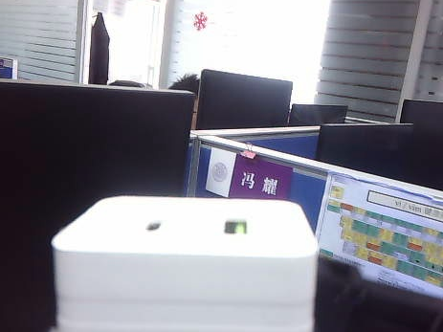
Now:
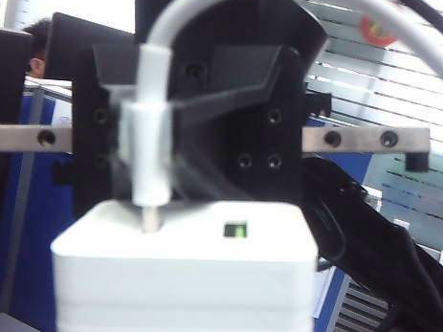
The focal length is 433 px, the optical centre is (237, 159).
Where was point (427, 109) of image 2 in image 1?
out of view
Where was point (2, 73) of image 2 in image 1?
[169, 128]
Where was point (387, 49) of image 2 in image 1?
out of view
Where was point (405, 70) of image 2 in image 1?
out of view
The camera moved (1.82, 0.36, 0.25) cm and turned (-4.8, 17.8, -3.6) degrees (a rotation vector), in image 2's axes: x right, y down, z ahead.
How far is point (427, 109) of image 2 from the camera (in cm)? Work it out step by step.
Same point in image 1: out of view, so can't triangulate
Estimated depth ≈ 171.1 cm
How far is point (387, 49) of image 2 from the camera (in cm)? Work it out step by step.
Same point in image 1: out of view, so can't triangulate
Estimated depth ≈ 172.7 cm
